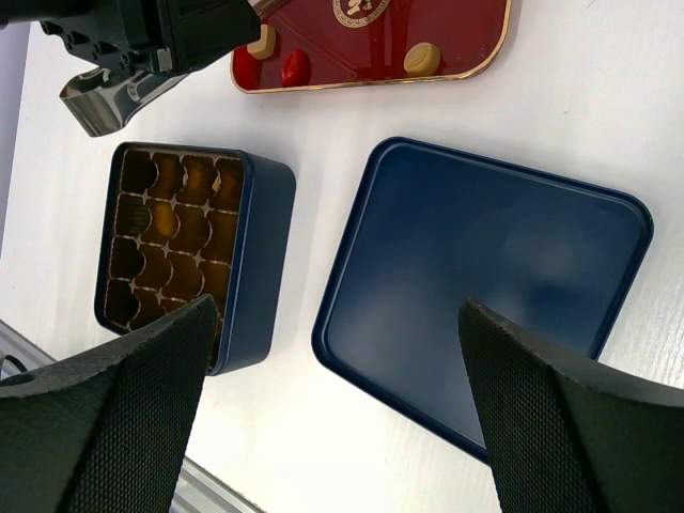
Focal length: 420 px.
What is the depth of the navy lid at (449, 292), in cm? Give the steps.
Physical size ~ 18.8 cm
Opposite edges: (338, 255), (603, 343)
Size in pixels = sqrt((603 - 338)**2 + (343 - 255)**2) = 279 px
Depth = focal length * physical size / size in pixels = 420 * 18.8 / 279 = 28.3 cm
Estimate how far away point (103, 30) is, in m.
0.175
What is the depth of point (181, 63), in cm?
19.7
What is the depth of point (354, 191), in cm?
33.3
